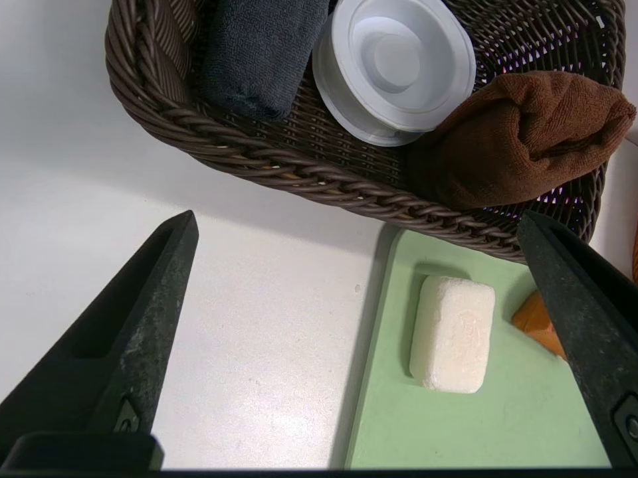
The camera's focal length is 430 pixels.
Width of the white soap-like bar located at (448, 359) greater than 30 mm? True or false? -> true
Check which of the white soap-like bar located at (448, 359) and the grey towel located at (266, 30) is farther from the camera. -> the white soap-like bar
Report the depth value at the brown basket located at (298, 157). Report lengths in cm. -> 19.1 cm
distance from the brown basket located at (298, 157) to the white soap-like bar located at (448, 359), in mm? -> 205 mm
